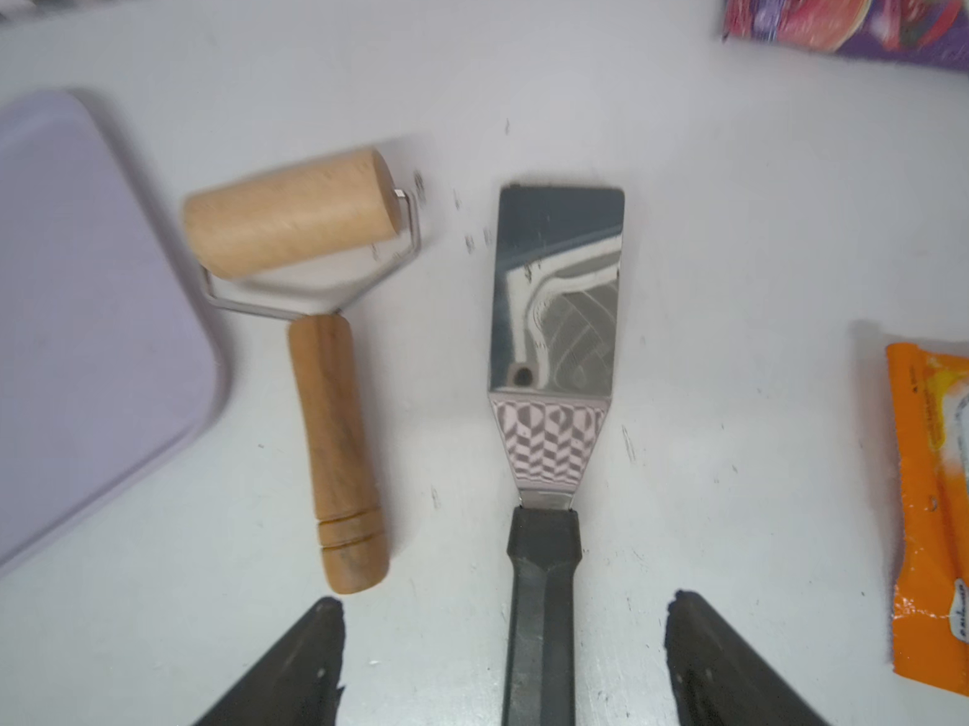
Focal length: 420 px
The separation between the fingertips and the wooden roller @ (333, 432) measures 0.12 m.
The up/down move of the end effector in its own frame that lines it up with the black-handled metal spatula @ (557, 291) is 0.03 m up.
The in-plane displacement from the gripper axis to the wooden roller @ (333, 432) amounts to 0.07 m left and 0.02 m down.
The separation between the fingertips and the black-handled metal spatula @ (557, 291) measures 0.14 m.
